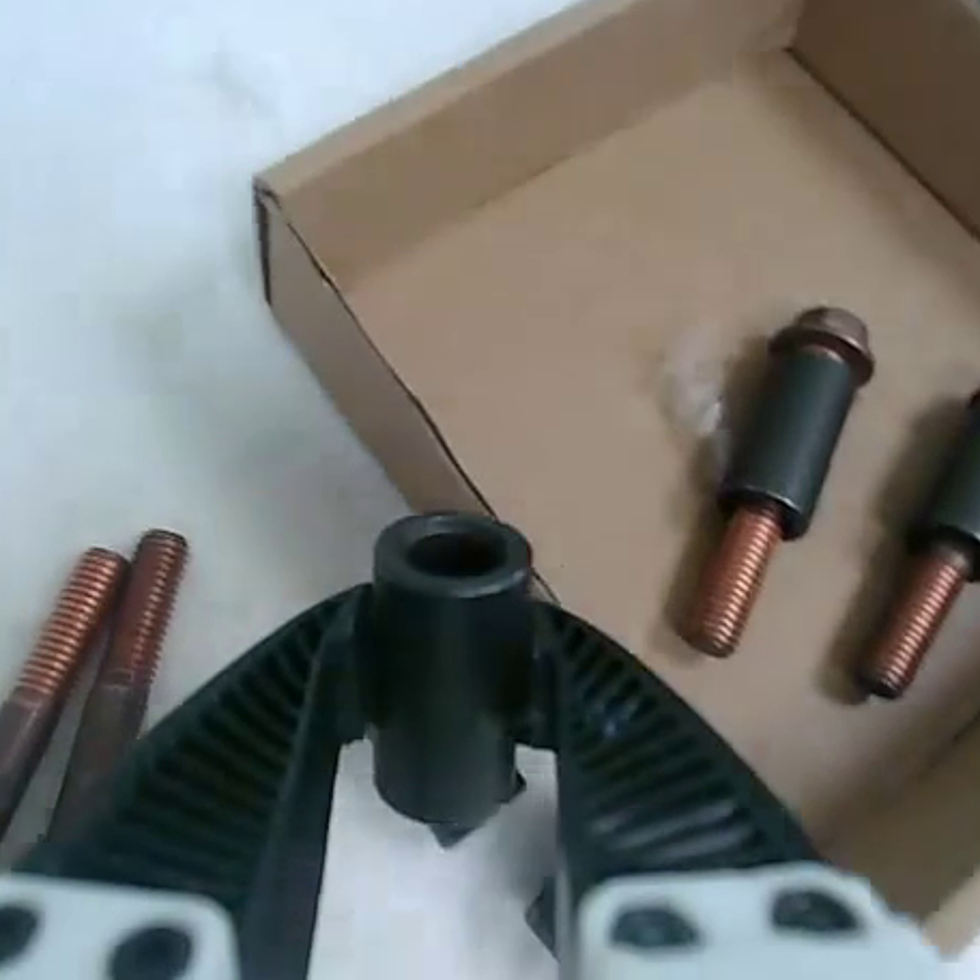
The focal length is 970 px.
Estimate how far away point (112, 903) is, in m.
0.076
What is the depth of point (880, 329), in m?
0.246
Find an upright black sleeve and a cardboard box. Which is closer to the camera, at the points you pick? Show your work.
Upright black sleeve: at (448, 658), depth ≈ 11.9 cm
Cardboard box: at (413, 188), depth ≈ 21.4 cm
Depths: 11.9 < 21.4
Closer: upright black sleeve
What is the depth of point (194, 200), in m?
0.216
